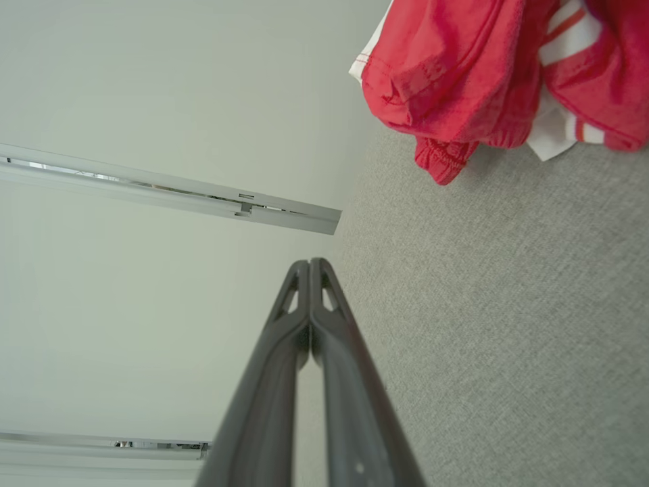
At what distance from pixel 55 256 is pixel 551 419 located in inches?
38.83

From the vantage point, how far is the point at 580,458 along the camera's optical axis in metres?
0.13

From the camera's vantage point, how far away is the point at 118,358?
978 mm

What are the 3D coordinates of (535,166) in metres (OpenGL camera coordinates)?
(0.103, 0.038, -0.169)

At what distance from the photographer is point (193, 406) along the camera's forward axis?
1.14 m

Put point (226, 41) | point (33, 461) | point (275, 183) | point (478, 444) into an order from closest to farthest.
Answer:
1. point (478, 444)
2. point (226, 41)
3. point (275, 183)
4. point (33, 461)

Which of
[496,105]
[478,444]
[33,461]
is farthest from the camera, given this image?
[33,461]

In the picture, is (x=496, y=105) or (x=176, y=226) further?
(x=176, y=226)

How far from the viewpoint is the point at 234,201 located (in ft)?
2.54

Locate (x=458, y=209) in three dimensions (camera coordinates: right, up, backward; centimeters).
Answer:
(8.4, 2.2, -21.7)

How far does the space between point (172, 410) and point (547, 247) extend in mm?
1311

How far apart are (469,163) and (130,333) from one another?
3.366ft

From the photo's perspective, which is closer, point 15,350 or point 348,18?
point 348,18

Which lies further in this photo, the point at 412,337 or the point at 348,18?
the point at 348,18

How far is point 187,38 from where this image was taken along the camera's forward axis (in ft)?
1.93

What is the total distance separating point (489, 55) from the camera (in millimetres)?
130

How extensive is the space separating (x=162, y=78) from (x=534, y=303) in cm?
70.3

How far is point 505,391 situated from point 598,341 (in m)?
0.05

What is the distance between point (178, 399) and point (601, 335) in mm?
1256

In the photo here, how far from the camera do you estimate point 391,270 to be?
11.03 inches

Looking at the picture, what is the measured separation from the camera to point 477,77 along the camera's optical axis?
0.14 m

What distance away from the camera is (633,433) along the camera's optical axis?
119 mm

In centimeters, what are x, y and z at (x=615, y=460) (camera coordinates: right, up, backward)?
(10.5, -7.8, -12.2)
